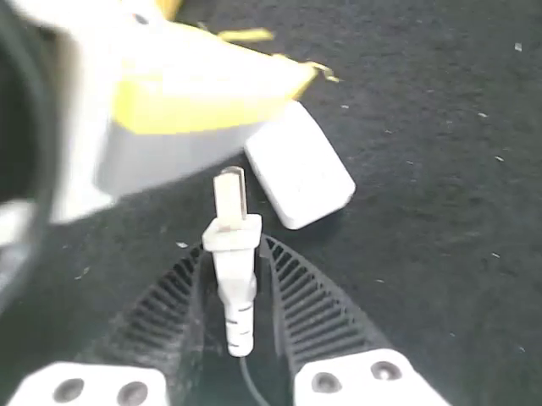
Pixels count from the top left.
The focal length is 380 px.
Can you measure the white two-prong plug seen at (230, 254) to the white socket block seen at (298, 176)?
5.2 centimetres.
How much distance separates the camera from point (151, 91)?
6.4 centimetres.
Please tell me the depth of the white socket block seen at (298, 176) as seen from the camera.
15.2 centimetres.
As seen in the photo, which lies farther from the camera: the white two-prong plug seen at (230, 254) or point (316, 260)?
Point (316, 260).
